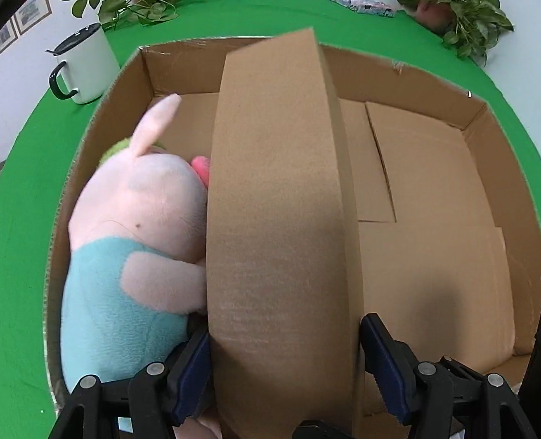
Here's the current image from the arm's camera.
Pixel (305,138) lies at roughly 11 cm from the camera.
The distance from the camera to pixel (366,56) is 23 cm.
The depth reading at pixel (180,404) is 6 cm.
